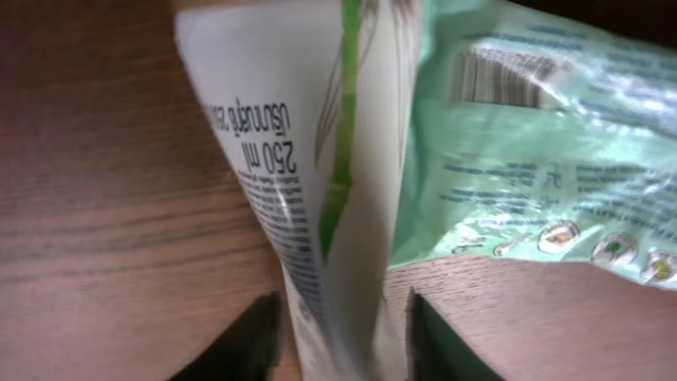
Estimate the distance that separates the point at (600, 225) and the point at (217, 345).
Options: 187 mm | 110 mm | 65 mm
110 mm

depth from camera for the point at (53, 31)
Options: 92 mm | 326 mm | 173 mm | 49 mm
92 mm

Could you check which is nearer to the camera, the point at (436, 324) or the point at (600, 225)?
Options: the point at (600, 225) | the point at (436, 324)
the point at (436, 324)

